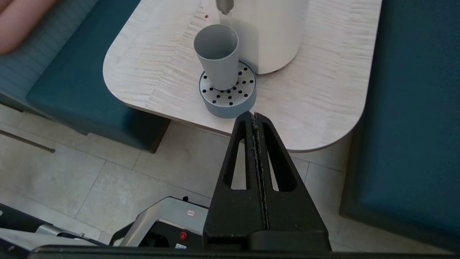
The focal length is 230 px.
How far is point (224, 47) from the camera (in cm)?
42.8
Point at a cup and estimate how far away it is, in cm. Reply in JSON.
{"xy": [216, 43], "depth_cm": 42.3}
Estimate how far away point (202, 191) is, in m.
1.196
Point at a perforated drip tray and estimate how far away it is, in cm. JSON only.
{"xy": [227, 103], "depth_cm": 46.0}
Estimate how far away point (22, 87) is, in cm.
96.6
